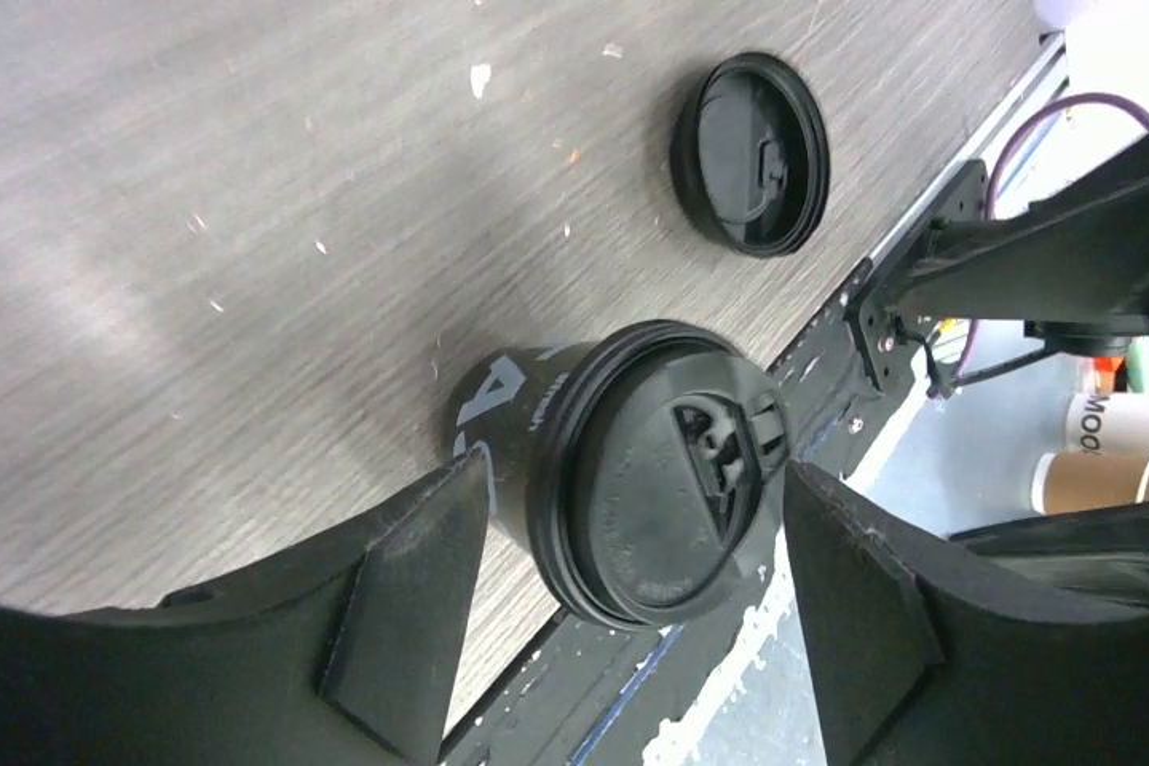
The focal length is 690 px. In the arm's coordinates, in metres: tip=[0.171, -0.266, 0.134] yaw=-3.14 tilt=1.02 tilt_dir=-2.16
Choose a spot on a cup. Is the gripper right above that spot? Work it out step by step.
Cup: pixel (627, 430)
Spot straight below the gripper: (560, 453)
Error right in the picture: about 0.014 m
Error up in the picture: about 0.006 m
Picture right, in the arm's axes = (cos(yaw), sin(yaw)) = (cos(-3.14), sin(-3.14)) = (-1.000, -0.002)
Picture up, in the arm's axes = (-sin(yaw), cos(yaw)) = (0.002, -1.000)
Move = error right * picture right + error up * picture up = 0.014 * (-1.000, -0.002) + 0.006 * (0.002, -1.000) = (-0.014, -0.006) m
Goal = tip + move = (0.171, -0.266) + (-0.014, -0.006) = (0.157, -0.272) m
Distance to move = sqrt((-0.014)^2 + (-0.006)^2) = 0.015 m
Lined up (within 0.02 m)? 0.015 < 0.02, so yes
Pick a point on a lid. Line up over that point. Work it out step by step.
Lid: pixel (750, 136)
Spot straight below the gripper: (560, 453)
Error right in the picture: about 0.164 m
Error up in the picture: about 0.121 m
Picture right, in the arm's axes = (cos(yaw), sin(yaw)) = (cos(-3.14), sin(-3.14)) = (-1.000, -0.002)
Picture up, in the arm's axes = (-sin(yaw), cos(yaw)) = (0.002, -1.000)
Move = error right * picture right + error up * picture up = 0.164 * (-1.000, -0.002) + 0.121 * (0.002, -1.000) = (-0.164, -0.121) m
Goal = tip + move = (0.171, -0.266) + (-0.164, -0.121) = (0.007, -0.387) m
Distance to move = sqrt((-0.164)^2 + (-0.121)^2) = 0.204 m
Lined up to begin with (within 0.02 m)? 0.204 >= 0.02, so no
